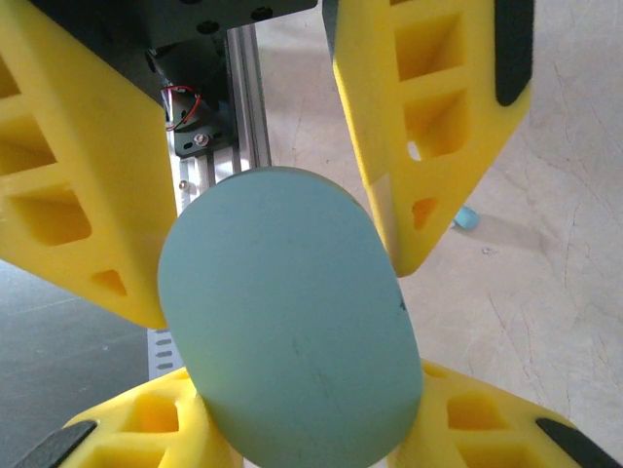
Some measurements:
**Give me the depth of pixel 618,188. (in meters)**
Approximately 0.267 m.

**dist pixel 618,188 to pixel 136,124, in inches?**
Approximately 12.5 in.

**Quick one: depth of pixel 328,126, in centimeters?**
Approximately 35.3 cm.

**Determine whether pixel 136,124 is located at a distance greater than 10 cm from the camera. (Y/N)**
N.

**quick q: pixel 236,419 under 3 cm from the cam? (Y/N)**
N.

